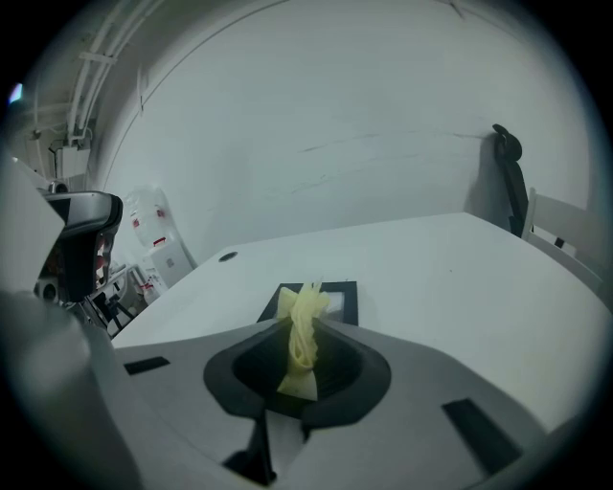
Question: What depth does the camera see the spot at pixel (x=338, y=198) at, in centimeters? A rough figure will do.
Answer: I'd say 63 centimeters.

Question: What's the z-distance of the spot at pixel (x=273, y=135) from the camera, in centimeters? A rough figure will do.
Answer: 56 centimeters or so.

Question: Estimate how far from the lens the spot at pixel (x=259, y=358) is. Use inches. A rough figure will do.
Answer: That's 3 inches.

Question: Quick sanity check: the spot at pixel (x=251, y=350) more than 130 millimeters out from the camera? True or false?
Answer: false

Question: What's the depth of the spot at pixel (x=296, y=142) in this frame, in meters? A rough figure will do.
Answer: It's 0.56 meters away.

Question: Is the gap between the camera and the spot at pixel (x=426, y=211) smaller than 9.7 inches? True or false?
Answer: false

